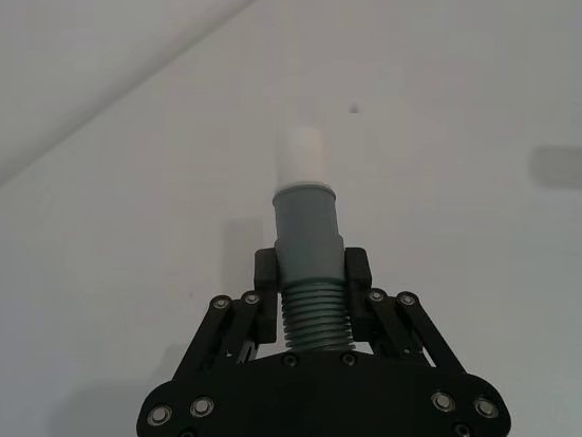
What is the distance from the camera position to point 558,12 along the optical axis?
0.26 m

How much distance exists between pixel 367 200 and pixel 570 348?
107 mm

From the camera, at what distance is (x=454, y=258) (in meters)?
0.19

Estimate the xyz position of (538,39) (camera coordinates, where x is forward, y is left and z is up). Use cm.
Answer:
(24.8, -15.0, 10.9)

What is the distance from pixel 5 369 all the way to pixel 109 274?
6.0cm

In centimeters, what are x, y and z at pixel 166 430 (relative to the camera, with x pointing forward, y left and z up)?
(9.3, 2.8, -4.7)

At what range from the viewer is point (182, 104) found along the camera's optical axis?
0.836 ft

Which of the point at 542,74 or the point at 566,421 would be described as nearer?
the point at 566,421

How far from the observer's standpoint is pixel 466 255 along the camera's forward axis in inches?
7.47

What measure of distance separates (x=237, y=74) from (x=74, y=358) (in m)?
0.18

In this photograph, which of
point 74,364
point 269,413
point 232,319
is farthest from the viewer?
point 74,364

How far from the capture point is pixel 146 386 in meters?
0.18

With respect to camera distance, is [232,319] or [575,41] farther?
[575,41]

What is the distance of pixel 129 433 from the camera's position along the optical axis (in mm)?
170

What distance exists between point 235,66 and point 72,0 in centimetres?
9.9

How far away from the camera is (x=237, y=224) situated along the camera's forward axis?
0.21 meters

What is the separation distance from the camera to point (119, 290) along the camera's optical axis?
202 mm

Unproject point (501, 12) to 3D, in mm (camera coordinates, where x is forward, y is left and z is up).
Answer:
(263, -135, 133)

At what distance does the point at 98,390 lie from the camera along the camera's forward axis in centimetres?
18.0

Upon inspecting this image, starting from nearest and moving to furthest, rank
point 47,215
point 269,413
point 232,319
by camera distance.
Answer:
point 269,413 < point 232,319 < point 47,215

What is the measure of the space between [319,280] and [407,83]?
15.0 centimetres

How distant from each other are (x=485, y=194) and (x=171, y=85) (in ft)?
0.64

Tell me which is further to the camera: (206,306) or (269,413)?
(206,306)
